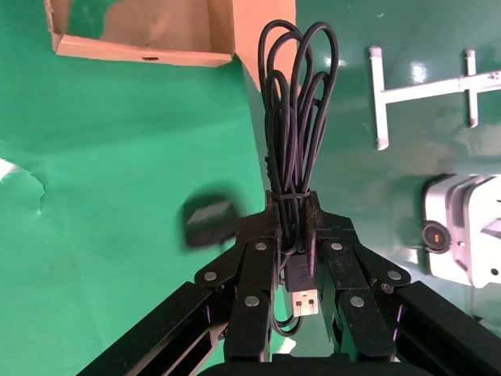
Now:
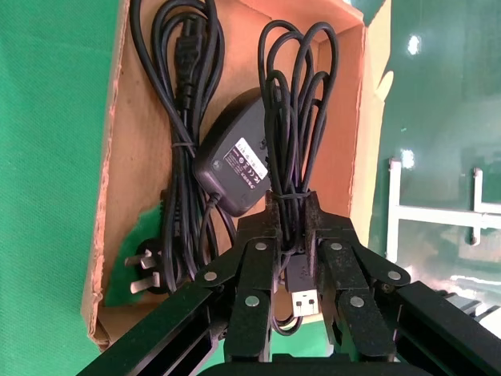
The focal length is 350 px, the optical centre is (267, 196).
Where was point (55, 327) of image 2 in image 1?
[49, 59]
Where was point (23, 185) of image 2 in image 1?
out of view
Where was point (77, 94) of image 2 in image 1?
out of view
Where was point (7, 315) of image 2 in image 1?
[17, 46]
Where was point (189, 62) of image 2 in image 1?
out of view
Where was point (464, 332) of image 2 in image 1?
on the gripper
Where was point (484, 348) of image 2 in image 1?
on the gripper
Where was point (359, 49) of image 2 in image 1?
out of view
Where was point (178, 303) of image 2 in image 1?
on the gripper
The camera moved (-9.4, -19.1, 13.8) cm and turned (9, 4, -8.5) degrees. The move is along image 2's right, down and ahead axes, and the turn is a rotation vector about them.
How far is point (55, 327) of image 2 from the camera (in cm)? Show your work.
Same point in image 1: (49, 59)
Lens distortion: small
With the camera's turn undone = (49, 59) rotated by (-9, -4, 8.5) degrees = (46, 83)
Disparity in y = 83 - 327 = -244 px
Pixels from centre = 83 - 196 = -113 px
Depth = (focal length · move down - pixels from centre · move ahead) / disparity = (350 · (-19.1) - (-113) · 13.8) / (-244) = (-6685 - (-1559.4)) / (-244) = -5125.6 / (-244) = 21.0 cm
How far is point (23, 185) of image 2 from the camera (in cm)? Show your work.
Same point in image 1: out of view, so can't triangulate
Depth ≈ 19.4 cm
